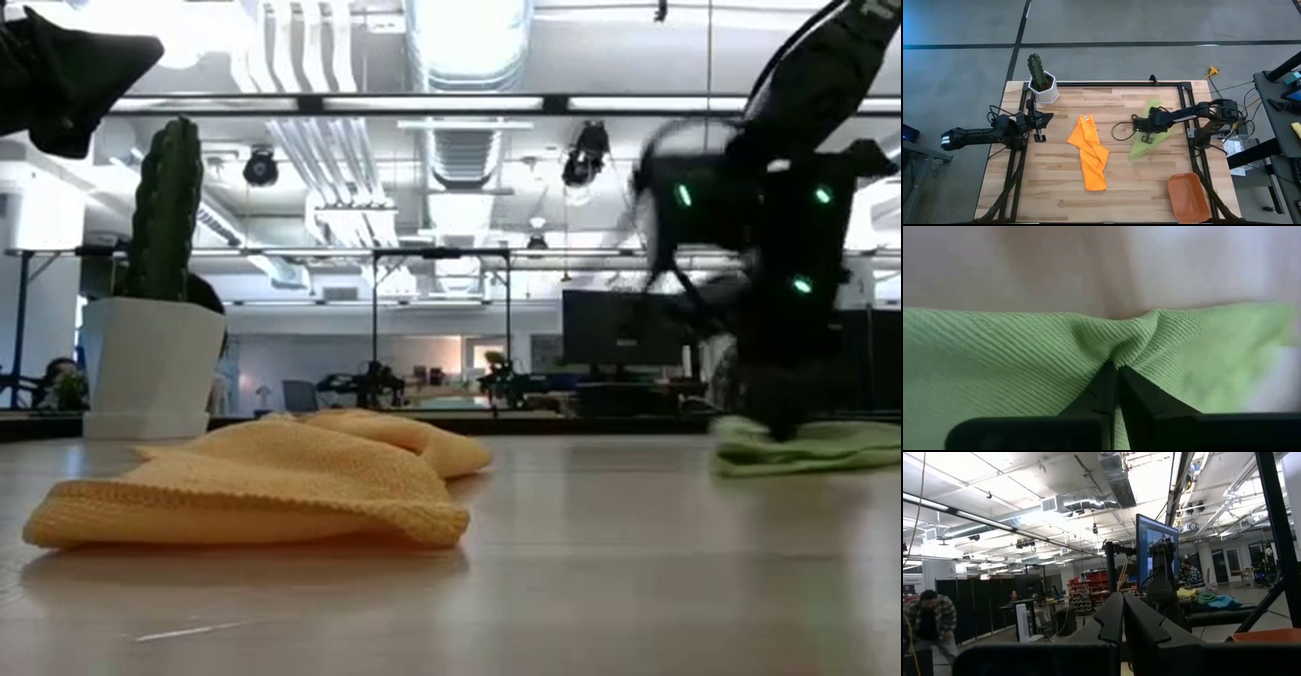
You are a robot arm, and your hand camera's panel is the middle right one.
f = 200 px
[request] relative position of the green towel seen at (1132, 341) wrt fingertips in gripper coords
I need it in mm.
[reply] 5 millimeters to the right, 18 millimeters up and 0 millimeters forward from the fingertips.
